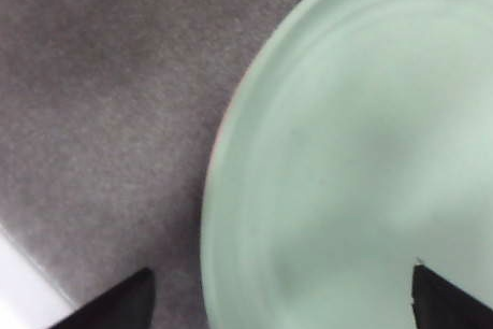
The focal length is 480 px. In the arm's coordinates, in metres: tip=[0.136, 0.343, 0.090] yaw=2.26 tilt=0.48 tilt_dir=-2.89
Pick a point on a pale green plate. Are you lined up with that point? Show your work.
Pale green plate: at (426, 114)
Going straight down, the gripper lands at: (251, 255)
Offset right in the picture ≈ 0.077 m
Offset up in the picture ≈ 0.057 m
Picture right, in the arm's axes = (cos(yaw), sin(yaw)) = (cos(2.26), sin(2.26)) = (-0.636, 0.772)
Picture up, in the arm's axes = (-sin(yaw), cos(yaw)) = (-0.772, -0.636)
Move = offset right × picture right + offset up × picture up = 0.077 × (-0.636, 0.772) + 0.057 × (-0.772, -0.636) = (-0.093, 0.023) m
New position = tip + move = (0.136, 0.343) + (-0.093, 0.023) = (0.043, 0.366) m
Distance to move = √((-0.093)² + 0.023²) = 0.096 m
Lined up (within 0.02 m)? 0.096 ≥ 0.02, so no
